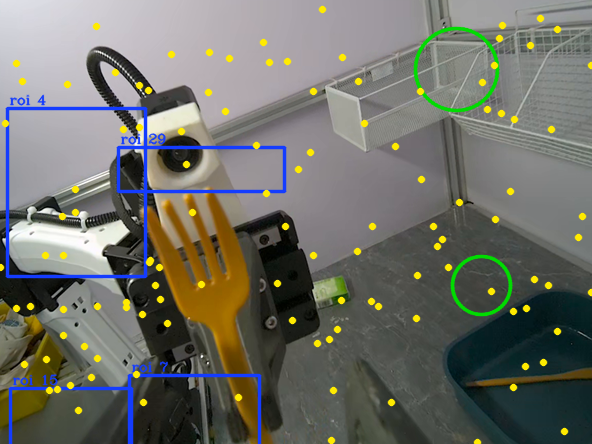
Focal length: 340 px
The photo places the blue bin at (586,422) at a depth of 20.0 in.
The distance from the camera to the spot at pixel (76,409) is 28.4 in.
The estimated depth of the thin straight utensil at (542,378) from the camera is 22.0 in.
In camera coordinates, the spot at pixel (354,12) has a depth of 27.9 in.
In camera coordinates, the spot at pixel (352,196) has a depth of 34.5 in.
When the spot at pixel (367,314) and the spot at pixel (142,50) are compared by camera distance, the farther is the spot at pixel (367,314).
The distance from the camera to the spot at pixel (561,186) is 27.8 in.
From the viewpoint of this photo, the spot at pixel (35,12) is 20.7 in away.
